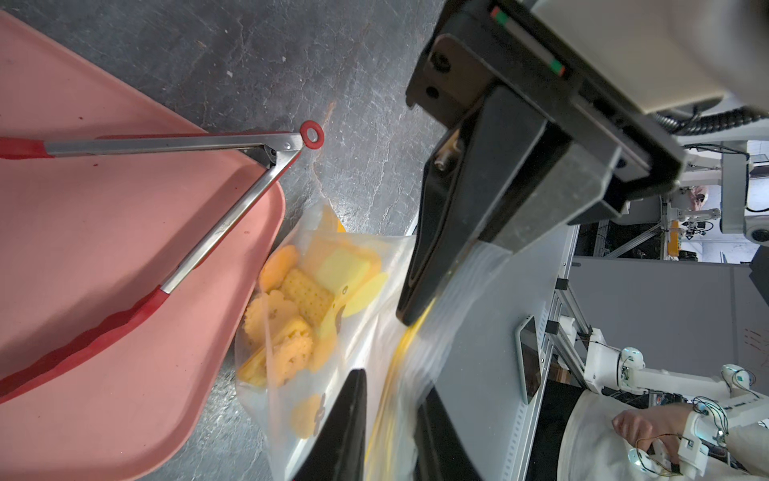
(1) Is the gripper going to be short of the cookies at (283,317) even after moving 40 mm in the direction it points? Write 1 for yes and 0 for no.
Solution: 1
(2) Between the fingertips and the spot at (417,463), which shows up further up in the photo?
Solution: the fingertips
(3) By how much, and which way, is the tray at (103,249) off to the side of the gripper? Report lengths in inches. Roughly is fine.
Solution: 7 in to the left
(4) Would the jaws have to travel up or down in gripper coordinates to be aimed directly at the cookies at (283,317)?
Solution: down
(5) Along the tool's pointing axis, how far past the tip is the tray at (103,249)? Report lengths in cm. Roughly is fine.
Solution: 9 cm
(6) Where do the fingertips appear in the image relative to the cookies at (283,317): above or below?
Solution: below
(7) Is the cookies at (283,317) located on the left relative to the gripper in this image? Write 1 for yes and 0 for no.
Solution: 1
